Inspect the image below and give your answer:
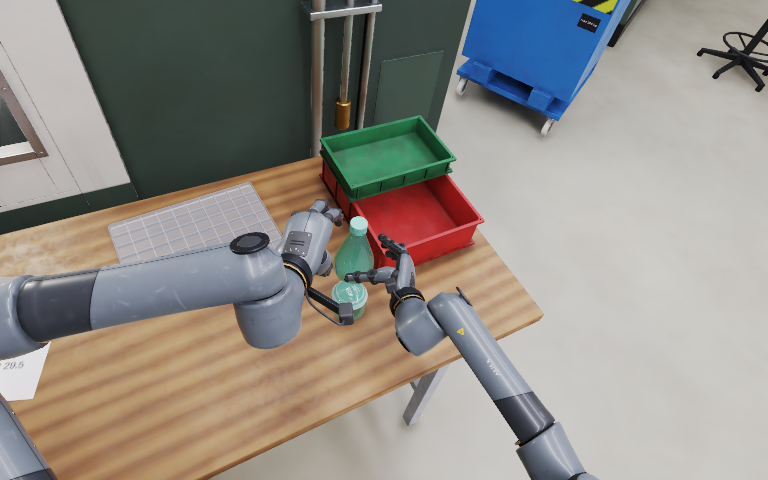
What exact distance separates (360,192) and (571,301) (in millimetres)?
1476

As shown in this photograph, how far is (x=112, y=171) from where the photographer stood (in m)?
1.349

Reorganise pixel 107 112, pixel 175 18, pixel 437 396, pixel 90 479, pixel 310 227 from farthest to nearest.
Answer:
pixel 437 396, pixel 107 112, pixel 175 18, pixel 90 479, pixel 310 227

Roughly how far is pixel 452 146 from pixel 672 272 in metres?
1.370

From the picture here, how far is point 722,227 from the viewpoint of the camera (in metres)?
2.712

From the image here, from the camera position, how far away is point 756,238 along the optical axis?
2691 millimetres

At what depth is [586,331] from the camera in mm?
2162

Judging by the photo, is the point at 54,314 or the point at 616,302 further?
the point at 616,302

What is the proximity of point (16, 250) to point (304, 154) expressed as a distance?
87.8cm

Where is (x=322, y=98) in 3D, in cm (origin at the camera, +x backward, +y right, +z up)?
(-143.5, -18.7, 43.0)

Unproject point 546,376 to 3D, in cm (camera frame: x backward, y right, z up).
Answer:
(-199.8, 68.8, -57.8)

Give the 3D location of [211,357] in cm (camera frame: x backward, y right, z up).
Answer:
(-103.8, -38.0, -25.9)

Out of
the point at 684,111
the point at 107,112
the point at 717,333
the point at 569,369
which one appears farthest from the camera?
the point at 684,111

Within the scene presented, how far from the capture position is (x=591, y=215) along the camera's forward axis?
2636 mm

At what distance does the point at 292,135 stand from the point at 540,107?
1840 millimetres

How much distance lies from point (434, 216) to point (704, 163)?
260.9 cm

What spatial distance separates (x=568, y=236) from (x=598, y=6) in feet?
3.839

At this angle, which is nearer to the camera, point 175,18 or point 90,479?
point 90,479

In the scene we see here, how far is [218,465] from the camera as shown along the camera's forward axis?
35.81 inches

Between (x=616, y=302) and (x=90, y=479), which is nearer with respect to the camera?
(x=90, y=479)

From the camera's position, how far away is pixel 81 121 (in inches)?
47.28

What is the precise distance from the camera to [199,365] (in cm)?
102.4

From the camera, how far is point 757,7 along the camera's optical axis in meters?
4.830
